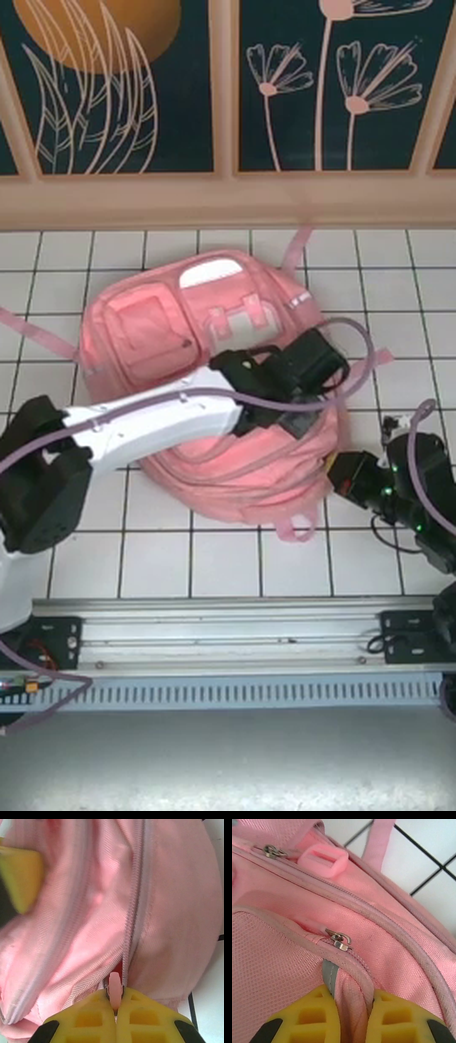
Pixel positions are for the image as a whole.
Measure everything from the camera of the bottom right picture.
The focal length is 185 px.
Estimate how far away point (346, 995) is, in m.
0.076
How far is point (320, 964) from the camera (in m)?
0.086
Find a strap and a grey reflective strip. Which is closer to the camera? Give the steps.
Strap: pixel (377, 840), depth ~ 22.2 cm
Grey reflective strip: pixel (328, 975), depth ~ 8.0 cm
Depths: 8.0 < 22.2
Closer: grey reflective strip
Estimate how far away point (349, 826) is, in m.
0.231
